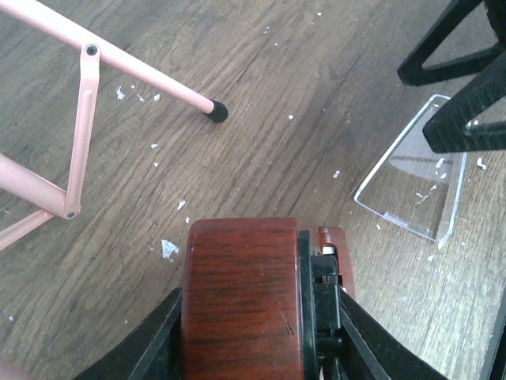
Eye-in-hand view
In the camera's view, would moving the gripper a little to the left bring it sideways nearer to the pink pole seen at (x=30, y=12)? yes
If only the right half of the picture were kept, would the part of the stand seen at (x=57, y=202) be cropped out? yes
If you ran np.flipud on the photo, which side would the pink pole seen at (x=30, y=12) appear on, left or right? left
